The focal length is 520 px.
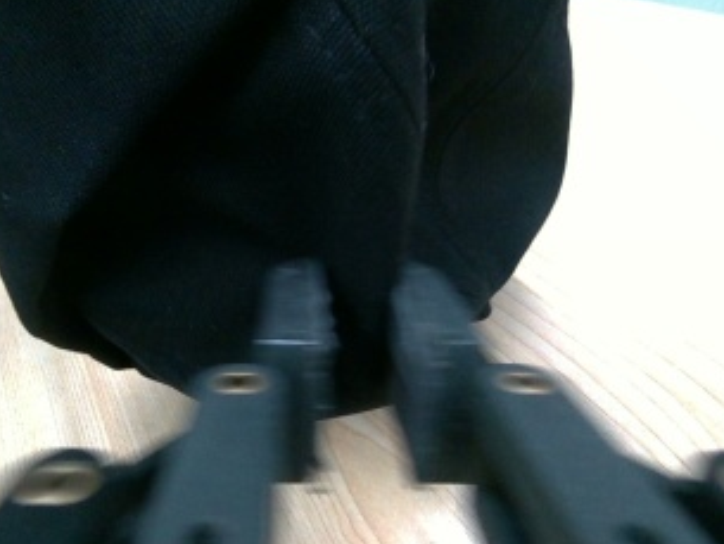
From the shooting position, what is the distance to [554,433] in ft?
0.208

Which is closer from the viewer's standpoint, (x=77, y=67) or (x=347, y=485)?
(x=77, y=67)

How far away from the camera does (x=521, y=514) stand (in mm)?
63

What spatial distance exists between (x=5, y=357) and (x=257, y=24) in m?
0.221

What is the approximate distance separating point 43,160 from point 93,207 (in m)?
0.011

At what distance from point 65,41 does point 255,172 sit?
0.036m

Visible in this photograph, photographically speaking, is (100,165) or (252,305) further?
(252,305)

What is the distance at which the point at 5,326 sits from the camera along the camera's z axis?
0.768 ft

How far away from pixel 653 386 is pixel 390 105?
17.0cm

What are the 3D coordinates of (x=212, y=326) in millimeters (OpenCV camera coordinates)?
(-31, 11, 105)

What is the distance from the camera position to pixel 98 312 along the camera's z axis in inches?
4.21

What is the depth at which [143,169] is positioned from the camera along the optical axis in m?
0.087

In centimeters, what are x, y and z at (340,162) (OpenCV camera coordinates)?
(-0.4, -1.8, 8.5)

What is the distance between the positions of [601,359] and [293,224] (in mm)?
160

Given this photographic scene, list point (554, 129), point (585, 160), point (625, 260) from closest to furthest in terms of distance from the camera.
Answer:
point (554, 129) < point (625, 260) < point (585, 160)

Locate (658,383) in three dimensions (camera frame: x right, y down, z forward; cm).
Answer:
(10.7, 4.1, 20.0)

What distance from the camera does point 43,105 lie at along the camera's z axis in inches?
3.12

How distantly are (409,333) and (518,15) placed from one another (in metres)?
0.070

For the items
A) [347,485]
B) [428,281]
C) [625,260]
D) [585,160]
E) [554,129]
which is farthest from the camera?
[585,160]

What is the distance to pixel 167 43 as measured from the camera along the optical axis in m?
0.073

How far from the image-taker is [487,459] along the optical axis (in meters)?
0.074

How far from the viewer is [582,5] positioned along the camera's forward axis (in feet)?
1.616

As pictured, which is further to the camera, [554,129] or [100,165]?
[554,129]
